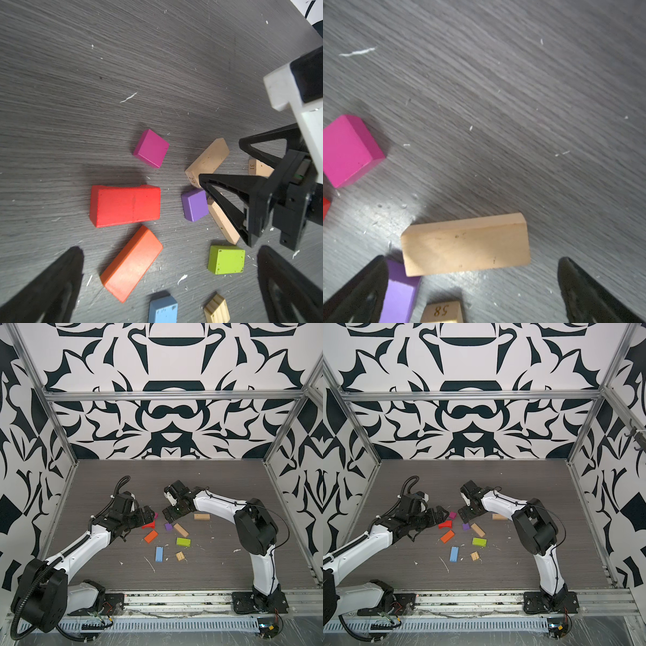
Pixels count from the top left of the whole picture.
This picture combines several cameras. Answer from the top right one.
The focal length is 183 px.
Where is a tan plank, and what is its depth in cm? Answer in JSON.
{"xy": [466, 245], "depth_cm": 10.7}
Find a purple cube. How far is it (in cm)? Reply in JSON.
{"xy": [400, 293], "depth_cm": 11.1}
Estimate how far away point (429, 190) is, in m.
0.119
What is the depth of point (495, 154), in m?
0.115
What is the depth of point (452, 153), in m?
0.116
